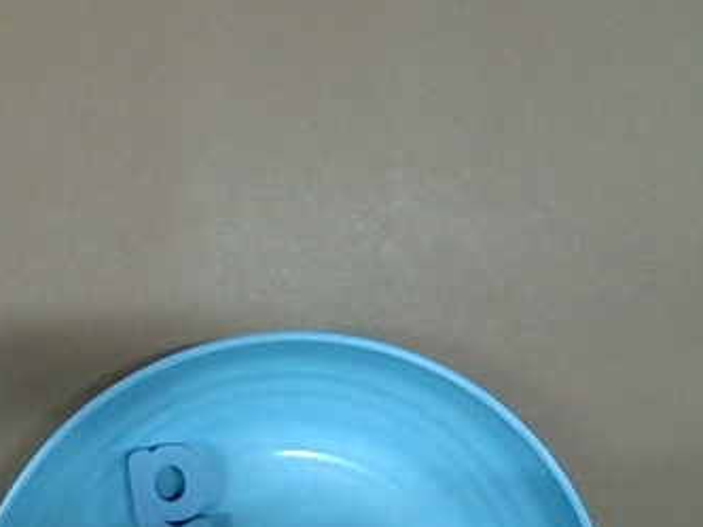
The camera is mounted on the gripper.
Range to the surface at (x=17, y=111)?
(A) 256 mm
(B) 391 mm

A

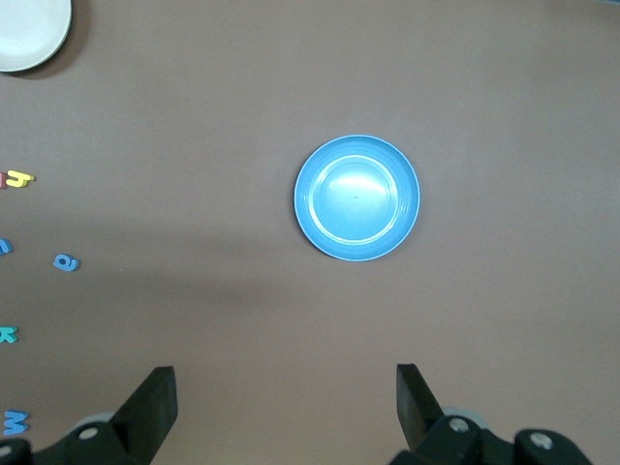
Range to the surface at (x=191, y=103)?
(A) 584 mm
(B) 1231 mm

A

